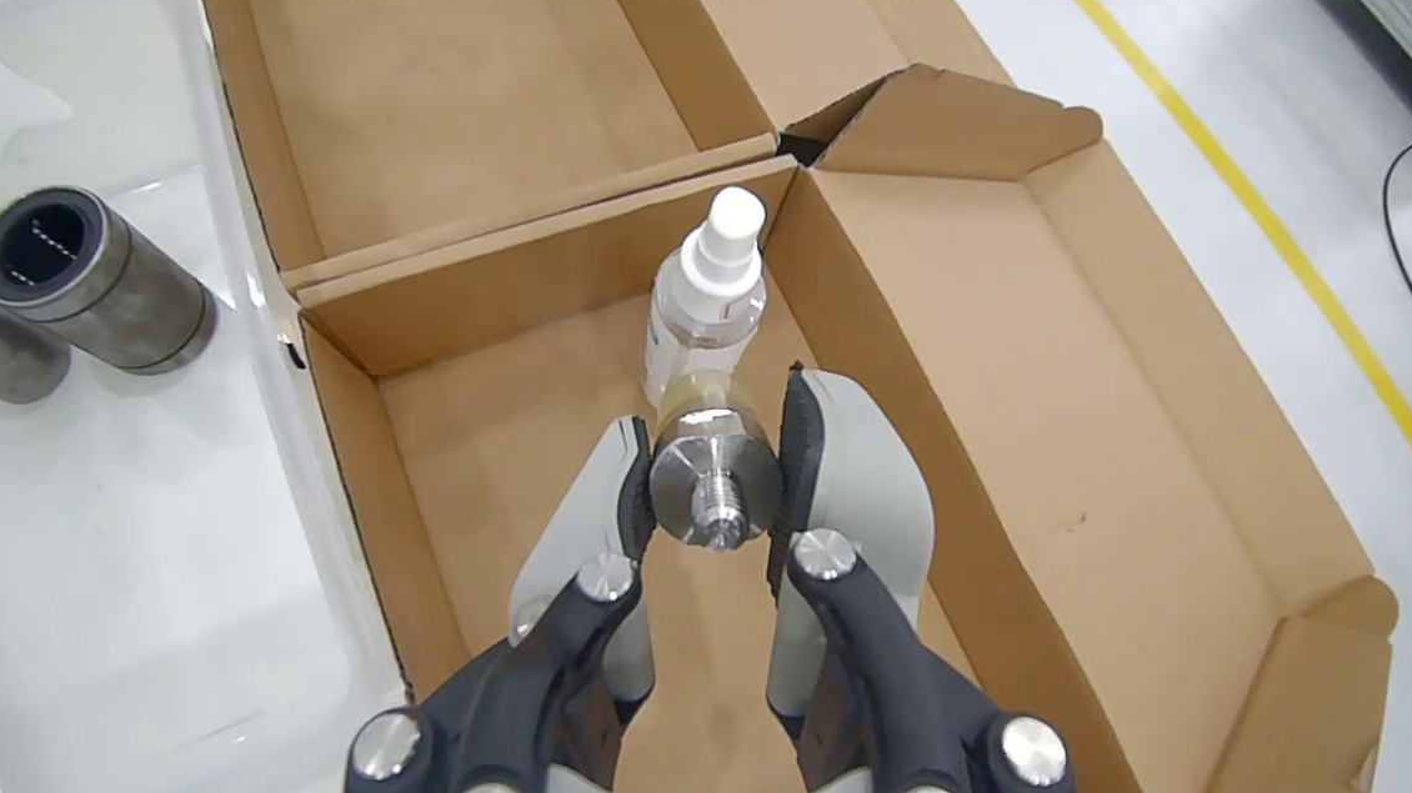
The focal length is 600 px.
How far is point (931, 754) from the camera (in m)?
0.064
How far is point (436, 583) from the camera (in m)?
0.246
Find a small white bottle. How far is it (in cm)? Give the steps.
Location: (710, 291)
Endpoints: (654, 289), (764, 308)
Apparent span = √((764 - 654)² + (308 - 289)²) = 112 px
Actual span ≈ 3.8 cm
Depth = focal length × actual span / apparent span = 600 × 3.8 / 112 = 20.4 cm
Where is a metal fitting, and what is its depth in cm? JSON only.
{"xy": [121, 281], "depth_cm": 21.3}
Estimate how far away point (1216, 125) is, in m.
1.467
